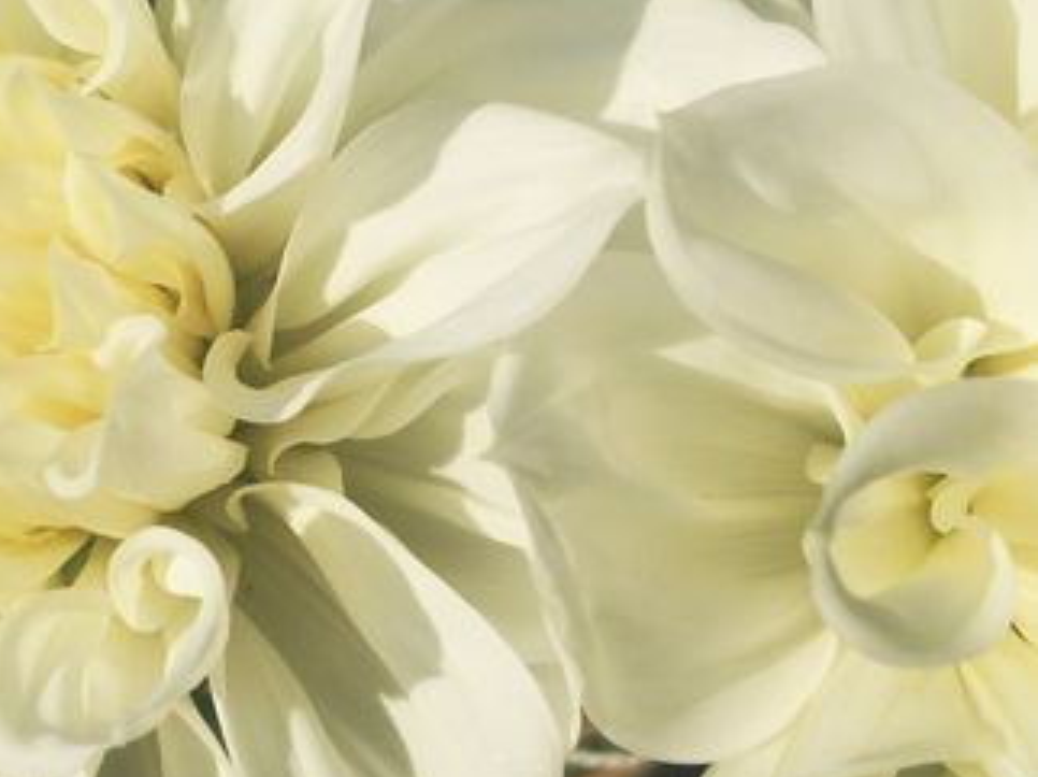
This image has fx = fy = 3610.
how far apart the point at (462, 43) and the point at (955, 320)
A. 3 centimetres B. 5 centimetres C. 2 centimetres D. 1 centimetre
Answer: B
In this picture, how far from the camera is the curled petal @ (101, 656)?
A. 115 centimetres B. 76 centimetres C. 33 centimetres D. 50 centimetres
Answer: C
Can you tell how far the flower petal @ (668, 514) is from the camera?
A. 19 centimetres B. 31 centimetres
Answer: B
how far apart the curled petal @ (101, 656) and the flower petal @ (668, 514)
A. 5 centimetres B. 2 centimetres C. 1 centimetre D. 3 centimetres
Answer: A
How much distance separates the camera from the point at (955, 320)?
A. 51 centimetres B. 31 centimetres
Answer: B
